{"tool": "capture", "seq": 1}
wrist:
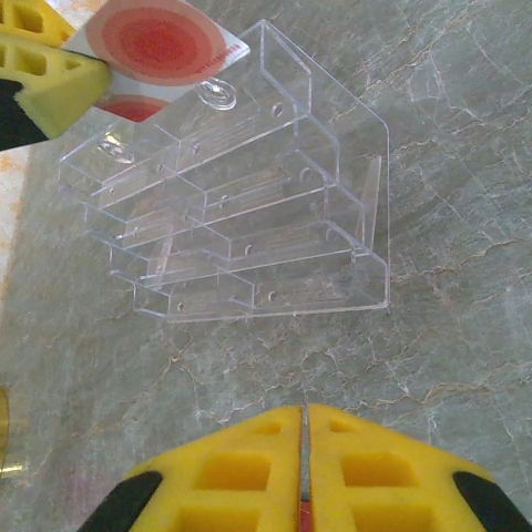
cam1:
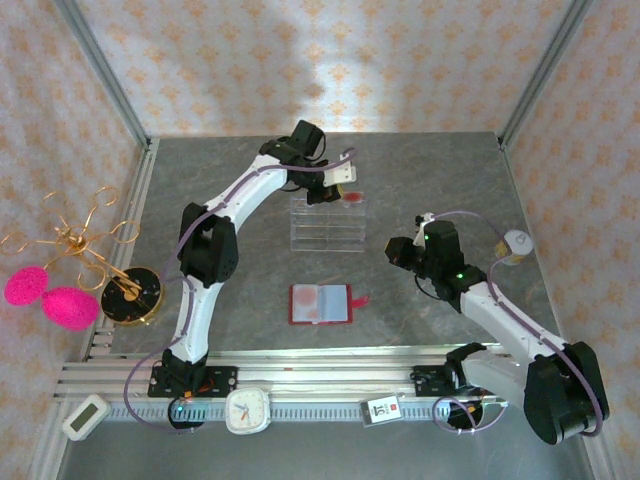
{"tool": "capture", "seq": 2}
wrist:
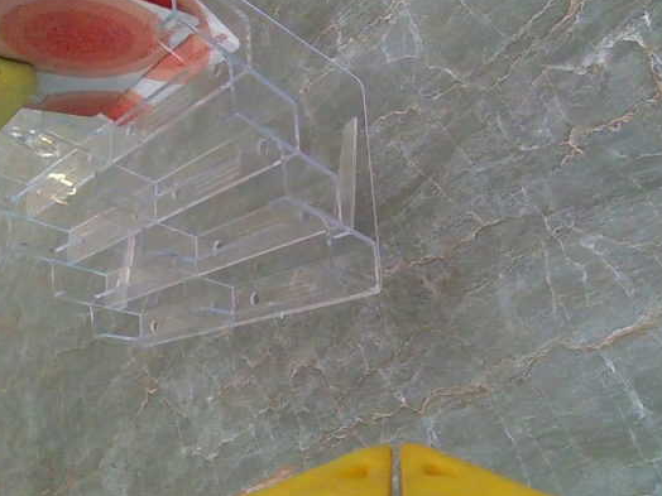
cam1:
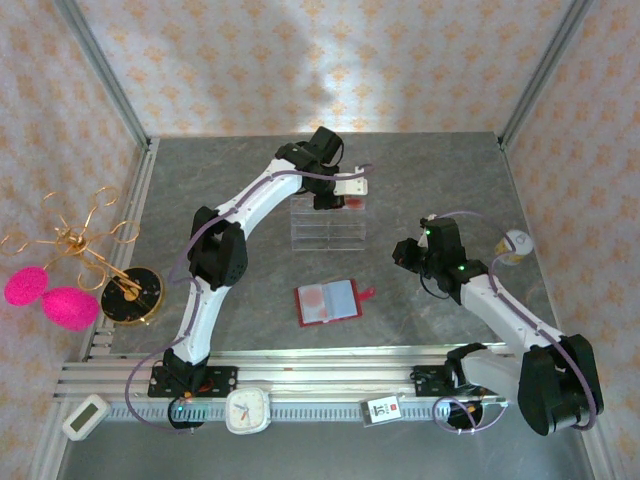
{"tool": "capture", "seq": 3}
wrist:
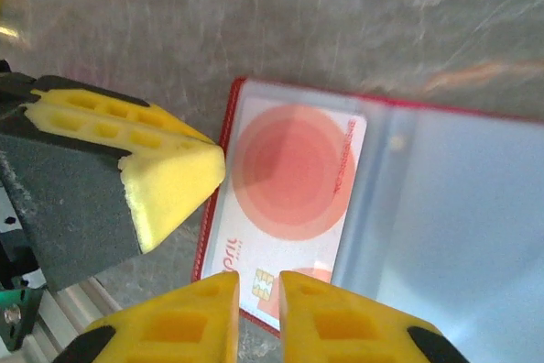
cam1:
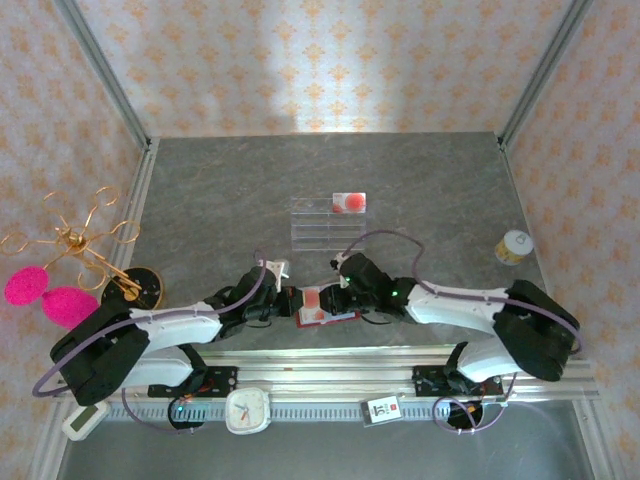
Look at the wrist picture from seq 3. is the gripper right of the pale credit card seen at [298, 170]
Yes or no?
No.
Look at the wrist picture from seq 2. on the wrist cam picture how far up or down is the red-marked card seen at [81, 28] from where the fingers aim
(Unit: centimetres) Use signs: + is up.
7.7
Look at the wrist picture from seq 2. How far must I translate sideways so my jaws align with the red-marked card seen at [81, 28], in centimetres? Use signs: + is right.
-10.2
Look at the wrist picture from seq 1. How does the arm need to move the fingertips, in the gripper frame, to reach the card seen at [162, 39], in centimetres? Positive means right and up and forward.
[-5.8, 7.8, 12.6]
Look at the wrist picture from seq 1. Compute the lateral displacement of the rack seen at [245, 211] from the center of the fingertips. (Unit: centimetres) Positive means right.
-3.3
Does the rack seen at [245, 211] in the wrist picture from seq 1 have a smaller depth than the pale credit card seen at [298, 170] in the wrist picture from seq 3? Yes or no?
No.
